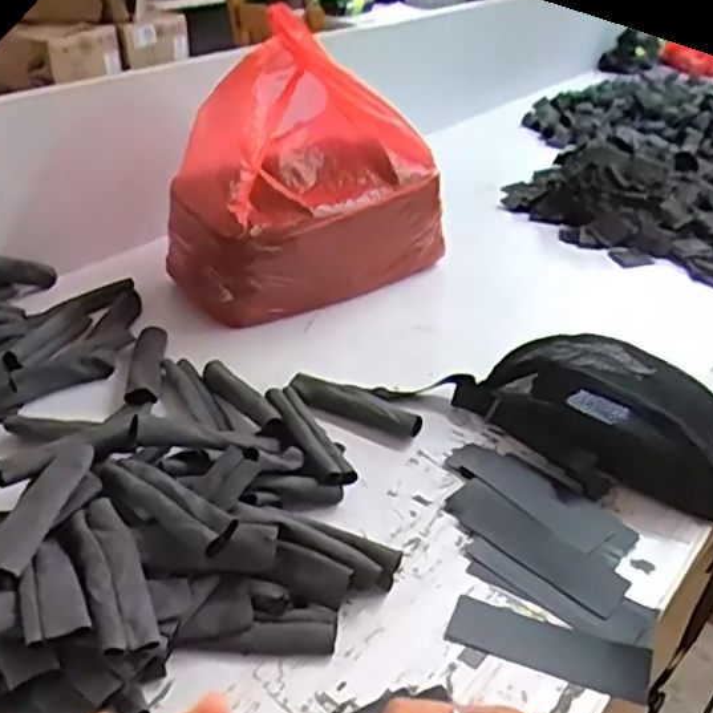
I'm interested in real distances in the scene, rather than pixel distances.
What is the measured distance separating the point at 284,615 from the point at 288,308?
0.48 metres

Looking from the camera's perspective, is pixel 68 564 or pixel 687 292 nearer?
pixel 68 564

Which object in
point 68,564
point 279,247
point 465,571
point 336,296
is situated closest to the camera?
point 68,564

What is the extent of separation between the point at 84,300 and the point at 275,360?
264mm

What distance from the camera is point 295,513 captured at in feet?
2.22

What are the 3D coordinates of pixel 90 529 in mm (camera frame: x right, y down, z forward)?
(-207, 135, 595)

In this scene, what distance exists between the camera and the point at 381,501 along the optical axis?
720mm

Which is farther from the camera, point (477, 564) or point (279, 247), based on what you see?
point (279, 247)

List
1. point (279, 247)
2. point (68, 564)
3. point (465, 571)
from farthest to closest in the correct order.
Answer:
1. point (279, 247)
2. point (465, 571)
3. point (68, 564)

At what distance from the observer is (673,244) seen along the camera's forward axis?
117.5 centimetres

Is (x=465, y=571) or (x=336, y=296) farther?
(x=336, y=296)

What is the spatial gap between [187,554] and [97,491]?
4.05 inches

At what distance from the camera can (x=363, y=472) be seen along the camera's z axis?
0.74m

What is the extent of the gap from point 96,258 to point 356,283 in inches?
14.08

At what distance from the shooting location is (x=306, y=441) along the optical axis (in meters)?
0.73

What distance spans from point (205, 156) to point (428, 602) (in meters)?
0.56

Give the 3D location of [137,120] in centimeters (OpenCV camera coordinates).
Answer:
(-27.8, -30.0, 97.5)

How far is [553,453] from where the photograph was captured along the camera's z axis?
0.75 meters

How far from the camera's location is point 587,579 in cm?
64.2

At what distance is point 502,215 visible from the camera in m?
1.31

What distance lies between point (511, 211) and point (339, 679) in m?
0.93

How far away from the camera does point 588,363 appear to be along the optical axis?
834 millimetres

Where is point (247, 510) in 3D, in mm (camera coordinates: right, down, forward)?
(-88, 125, 617)
